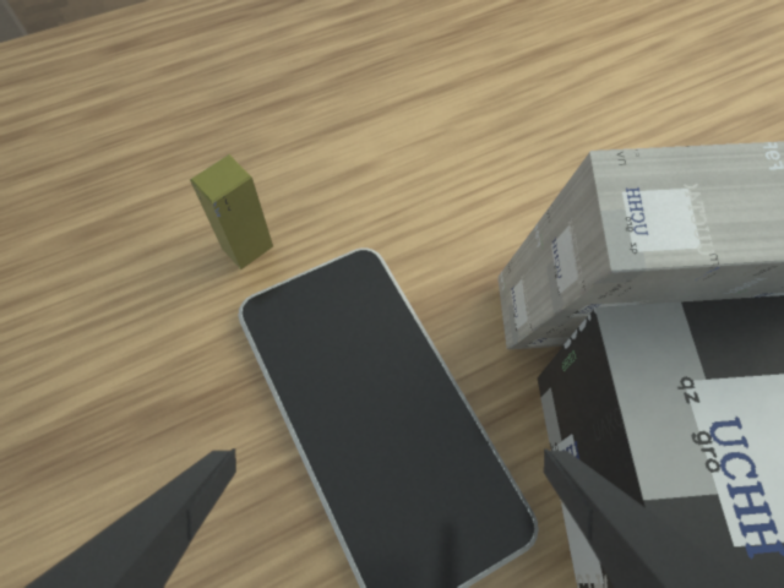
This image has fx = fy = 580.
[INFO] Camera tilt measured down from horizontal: 64°
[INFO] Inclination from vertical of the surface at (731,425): 90°
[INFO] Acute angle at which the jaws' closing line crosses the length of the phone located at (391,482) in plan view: 62°
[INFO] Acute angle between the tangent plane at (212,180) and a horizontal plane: 0°
